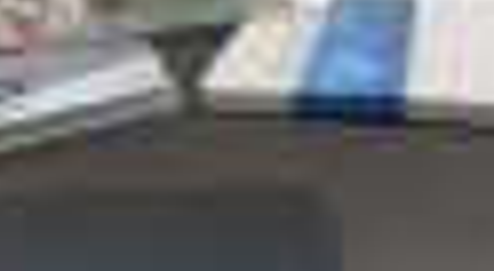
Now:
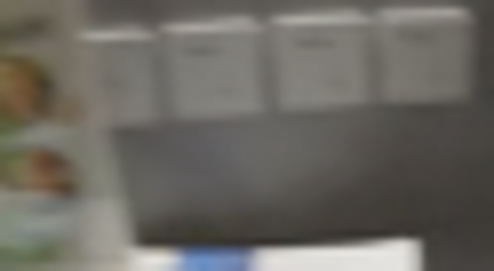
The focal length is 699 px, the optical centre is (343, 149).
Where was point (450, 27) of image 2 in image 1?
out of view
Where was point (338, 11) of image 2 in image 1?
out of view
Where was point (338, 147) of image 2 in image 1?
out of view
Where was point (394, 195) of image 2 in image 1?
out of view
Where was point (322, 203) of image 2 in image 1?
out of view
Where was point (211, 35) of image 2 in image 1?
out of view
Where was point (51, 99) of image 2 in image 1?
out of view
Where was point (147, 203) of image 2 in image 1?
out of view
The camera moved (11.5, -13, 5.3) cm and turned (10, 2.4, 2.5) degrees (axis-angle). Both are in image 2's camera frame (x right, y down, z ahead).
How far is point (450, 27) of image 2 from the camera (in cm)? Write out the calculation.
Same point in image 1: out of view, so can't triangulate
Depth by eye ≈ 67.2 cm
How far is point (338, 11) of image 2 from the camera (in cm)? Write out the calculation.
Same point in image 1: out of view, so can't triangulate
Depth by eye ≈ 65.4 cm
